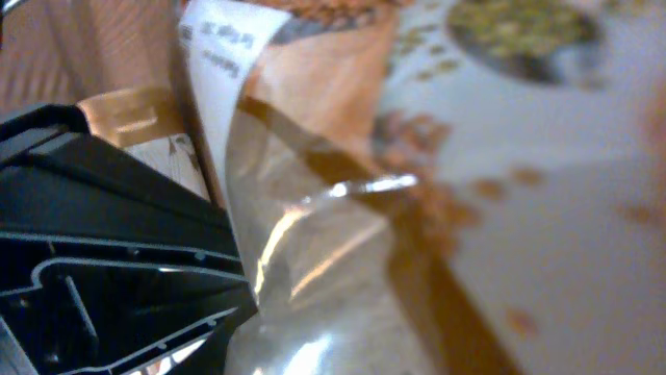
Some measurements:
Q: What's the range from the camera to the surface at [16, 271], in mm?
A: 74 millimetres
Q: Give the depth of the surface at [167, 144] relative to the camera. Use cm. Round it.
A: 17 centimetres
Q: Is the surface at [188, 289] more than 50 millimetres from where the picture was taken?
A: Yep
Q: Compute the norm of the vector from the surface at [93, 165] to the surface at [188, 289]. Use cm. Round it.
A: 5 centimetres
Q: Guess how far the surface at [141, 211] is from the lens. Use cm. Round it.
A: 9 centimetres
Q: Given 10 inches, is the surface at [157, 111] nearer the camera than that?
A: Yep
